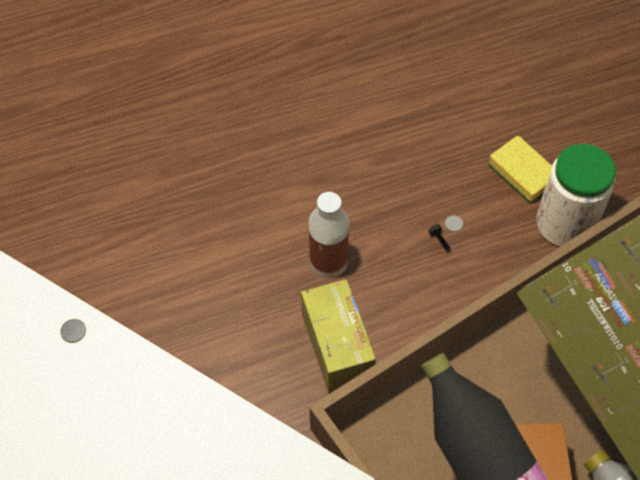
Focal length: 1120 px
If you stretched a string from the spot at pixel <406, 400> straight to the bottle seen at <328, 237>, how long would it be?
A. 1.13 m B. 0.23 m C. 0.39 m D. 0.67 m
B.
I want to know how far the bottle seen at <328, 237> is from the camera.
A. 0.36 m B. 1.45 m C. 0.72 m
B.
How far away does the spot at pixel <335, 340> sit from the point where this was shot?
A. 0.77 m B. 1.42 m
B.
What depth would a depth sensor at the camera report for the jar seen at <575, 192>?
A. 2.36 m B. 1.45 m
B.
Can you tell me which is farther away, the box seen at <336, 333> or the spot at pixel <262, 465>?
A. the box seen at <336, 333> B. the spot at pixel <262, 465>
A.
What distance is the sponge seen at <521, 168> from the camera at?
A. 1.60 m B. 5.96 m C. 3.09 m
A.
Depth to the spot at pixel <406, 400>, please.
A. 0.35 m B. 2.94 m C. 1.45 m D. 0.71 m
C.
